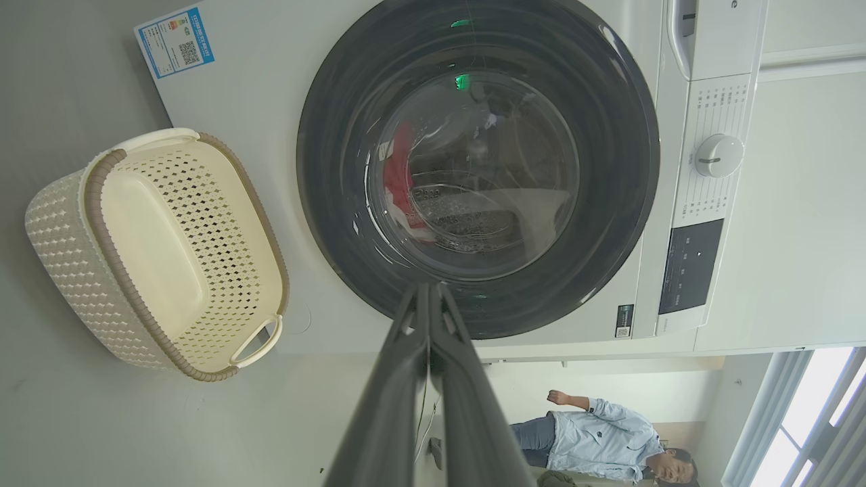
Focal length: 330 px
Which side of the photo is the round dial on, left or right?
right
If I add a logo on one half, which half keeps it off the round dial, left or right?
left
